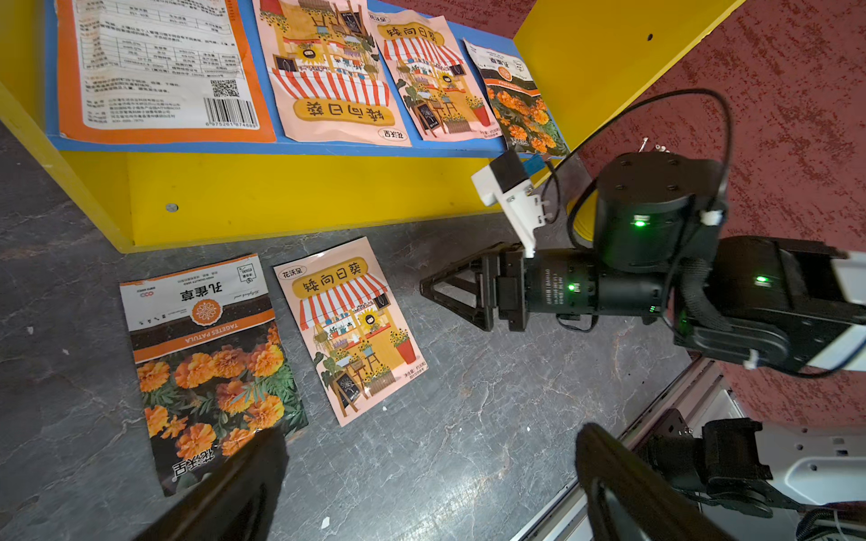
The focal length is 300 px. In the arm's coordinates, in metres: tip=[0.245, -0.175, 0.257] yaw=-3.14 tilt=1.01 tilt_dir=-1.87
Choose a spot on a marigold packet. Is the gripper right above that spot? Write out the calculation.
Marigold packet: pixel (214, 373)
Spot straight below the gripper: (322, 437)
Error right in the picture ≈ -0.102 m
Error up in the picture ≈ 0.049 m
Picture right, in the arm's axes = (cos(yaw), sin(yaw)) = (cos(-3.14), sin(-3.14)) = (-1.000, -0.002)
Picture up, in the arm's axes = (-sin(yaw), cos(yaw)) = (0.002, -1.000)
Move = error right × picture right + error up × picture up = -0.102 × (-1.000, -0.002) + 0.049 × (0.002, -1.000) = (0.102, -0.049) m
Target = tip + move = (0.245, -0.175) + (0.102, -0.049) = (0.347, -0.224) m
Length of the move = √(0.102² + (-0.049)²) = 0.113 m
Lined up (within 0.02 m)? 0.113 ≥ 0.02, so no
